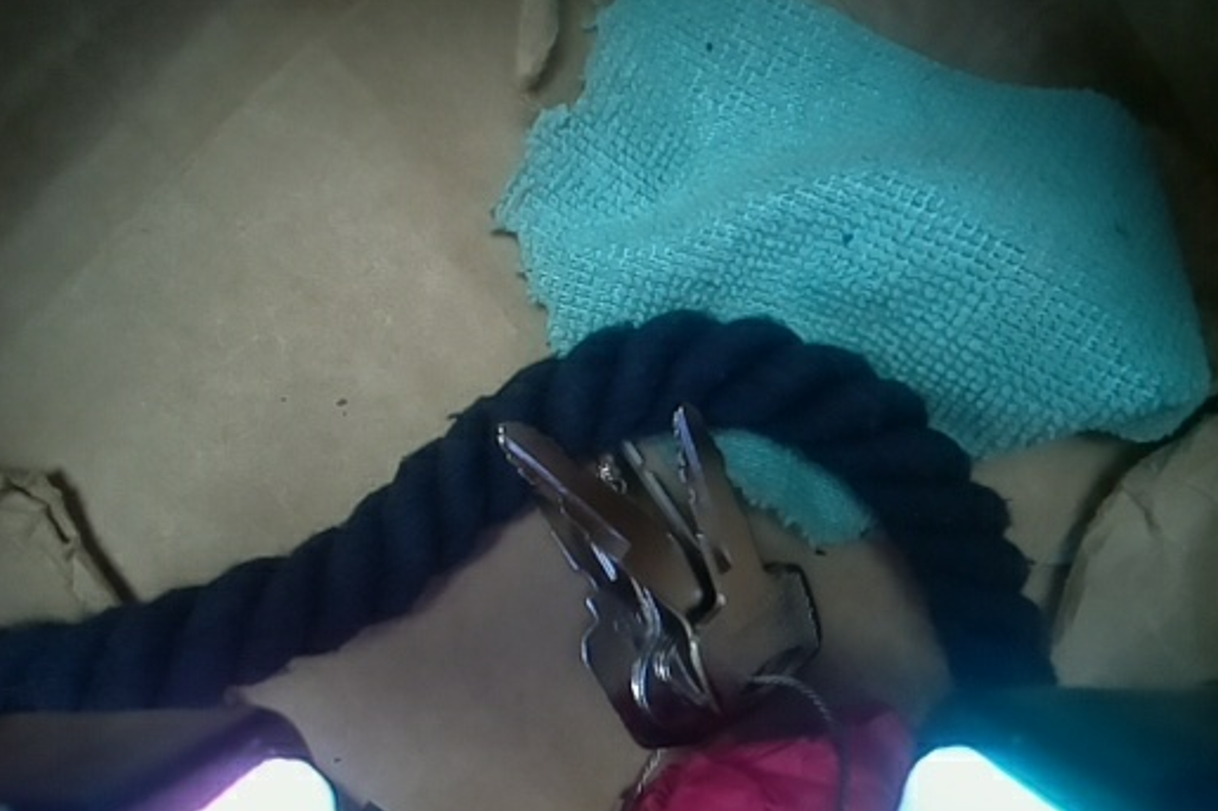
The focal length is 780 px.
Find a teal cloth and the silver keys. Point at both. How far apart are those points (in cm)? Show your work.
Teal cloth: at (871, 216), depth ~ 11.2 cm
Silver keys: at (649, 563), depth ~ 12.0 cm
Offset across the image ~ 6.0 cm
Depth offset = 12.0 - 11.2 = 0.8 cm
Straight-line distance = sqrt(offset across the image**2 + depth offset**2) = sqrt(6.0**2 + 0.8**2) = 6.1 cm
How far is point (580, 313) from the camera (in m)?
0.121
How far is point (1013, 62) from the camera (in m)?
0.122
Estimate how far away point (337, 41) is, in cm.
11.9
